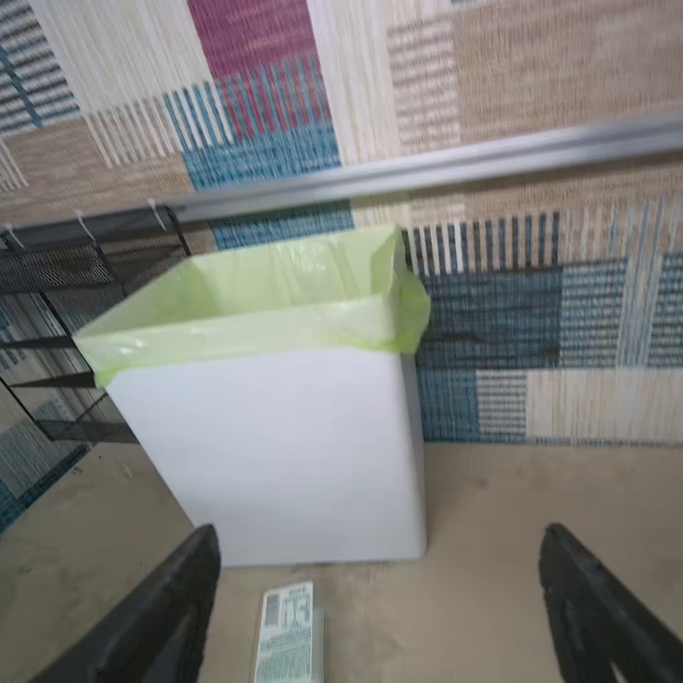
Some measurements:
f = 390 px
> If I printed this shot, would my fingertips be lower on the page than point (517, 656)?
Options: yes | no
no
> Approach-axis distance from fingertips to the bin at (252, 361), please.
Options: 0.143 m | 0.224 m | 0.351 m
0.224 m
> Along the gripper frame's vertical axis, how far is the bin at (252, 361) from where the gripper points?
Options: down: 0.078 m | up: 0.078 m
down: 0.078 m
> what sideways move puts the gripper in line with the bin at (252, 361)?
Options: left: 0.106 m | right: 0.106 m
left: 0.106 m
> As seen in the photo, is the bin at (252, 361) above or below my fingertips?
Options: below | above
above
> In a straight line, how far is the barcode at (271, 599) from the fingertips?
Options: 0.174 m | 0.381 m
0.381 m
